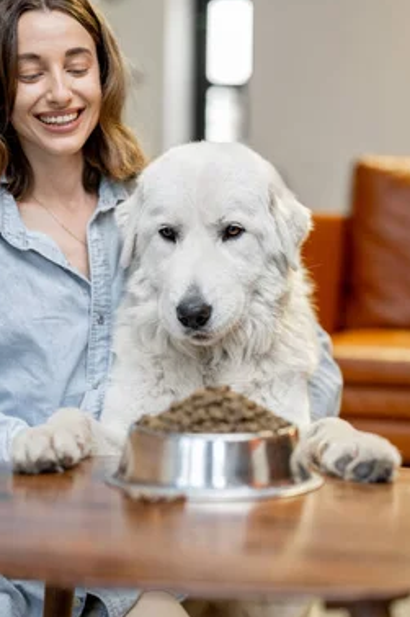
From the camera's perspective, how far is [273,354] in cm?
195

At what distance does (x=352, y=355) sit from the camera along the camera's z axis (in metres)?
3.98

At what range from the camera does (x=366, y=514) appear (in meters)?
1.23

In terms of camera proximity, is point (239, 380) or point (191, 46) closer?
point (239, 380)

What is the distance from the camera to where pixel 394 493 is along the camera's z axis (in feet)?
4.45

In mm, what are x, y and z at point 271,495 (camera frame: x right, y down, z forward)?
(79, 219, 1289)

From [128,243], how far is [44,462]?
25.5 inches

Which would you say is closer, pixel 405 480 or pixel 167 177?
pixel 405 480

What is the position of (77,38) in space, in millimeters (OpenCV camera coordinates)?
(-235, -496, 2063)

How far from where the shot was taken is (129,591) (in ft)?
6.04

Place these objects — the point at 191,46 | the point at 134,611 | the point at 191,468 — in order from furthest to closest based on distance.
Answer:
1. the point at 191,46
2. the point at 134,611
3. the point at 191,468

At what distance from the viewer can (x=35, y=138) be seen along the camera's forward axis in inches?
81.1

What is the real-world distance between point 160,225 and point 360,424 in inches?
89.2

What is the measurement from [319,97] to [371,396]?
8.60ft

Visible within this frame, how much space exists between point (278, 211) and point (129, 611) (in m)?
0.74

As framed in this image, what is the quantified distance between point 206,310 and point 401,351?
2366mm

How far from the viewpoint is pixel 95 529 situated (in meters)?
1.14

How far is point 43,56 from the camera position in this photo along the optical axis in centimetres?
204

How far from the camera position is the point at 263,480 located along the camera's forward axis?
1300 millimetres

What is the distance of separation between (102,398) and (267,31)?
15.0 feet

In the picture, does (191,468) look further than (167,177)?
No

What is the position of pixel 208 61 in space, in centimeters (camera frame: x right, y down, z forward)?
(3, -212, 962)

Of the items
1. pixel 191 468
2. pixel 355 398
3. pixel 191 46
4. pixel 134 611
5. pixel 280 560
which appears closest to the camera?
pixel 280 560
